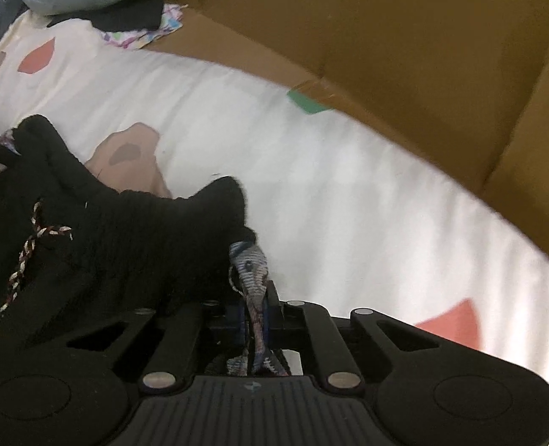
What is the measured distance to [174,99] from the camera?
10.96 inches

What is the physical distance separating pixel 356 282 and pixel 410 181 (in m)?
0.087

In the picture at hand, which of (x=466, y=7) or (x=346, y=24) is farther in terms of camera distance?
(x=346, y=24)

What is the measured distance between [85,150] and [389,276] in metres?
0.277

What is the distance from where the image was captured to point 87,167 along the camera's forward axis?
0.809 feet

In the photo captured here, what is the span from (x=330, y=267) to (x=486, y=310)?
0.346 feet

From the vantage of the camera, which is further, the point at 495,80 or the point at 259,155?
the point at 259,155

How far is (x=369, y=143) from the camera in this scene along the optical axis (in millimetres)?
235

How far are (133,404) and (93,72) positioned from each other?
0.415 meters

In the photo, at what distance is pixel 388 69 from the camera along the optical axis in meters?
0.242

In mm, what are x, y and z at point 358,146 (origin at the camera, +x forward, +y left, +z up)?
(234, -65, 59)

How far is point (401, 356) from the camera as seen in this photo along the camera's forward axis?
0.065 meters

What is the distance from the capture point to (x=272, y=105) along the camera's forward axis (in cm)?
26.5

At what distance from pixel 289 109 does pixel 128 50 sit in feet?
0.873

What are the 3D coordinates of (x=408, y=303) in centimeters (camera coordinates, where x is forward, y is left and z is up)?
(17.3, -7.9, -4.7)

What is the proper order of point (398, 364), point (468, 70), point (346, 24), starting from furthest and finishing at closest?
point (346, 24) → point (468, 70) → point (398, 364)

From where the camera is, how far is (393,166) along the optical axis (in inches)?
8.72

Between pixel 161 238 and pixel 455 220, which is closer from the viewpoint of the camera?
pixel 161 238

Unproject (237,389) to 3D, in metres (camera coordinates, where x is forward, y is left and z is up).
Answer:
(0.056, 0.007, -0.032)

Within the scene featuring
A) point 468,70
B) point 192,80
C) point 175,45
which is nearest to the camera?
point 468,70

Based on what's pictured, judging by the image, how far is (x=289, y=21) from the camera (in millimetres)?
306

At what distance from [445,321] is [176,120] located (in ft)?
0.853

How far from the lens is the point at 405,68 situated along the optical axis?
0.225m
